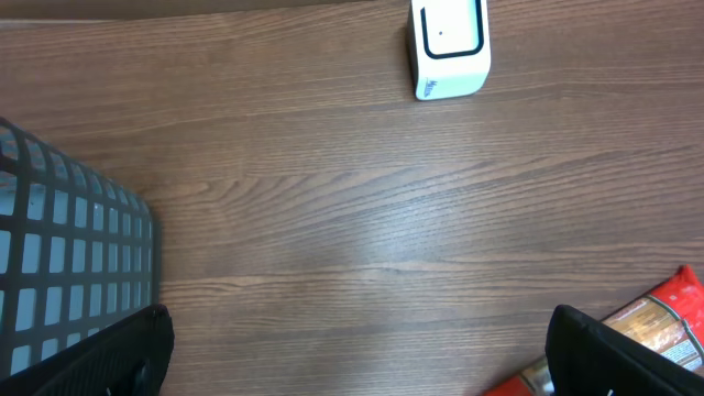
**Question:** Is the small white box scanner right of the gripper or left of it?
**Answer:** Right.

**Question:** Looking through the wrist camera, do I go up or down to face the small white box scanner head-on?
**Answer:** Up.

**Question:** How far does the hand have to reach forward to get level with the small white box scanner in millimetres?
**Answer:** Approximately 405 millimeters.

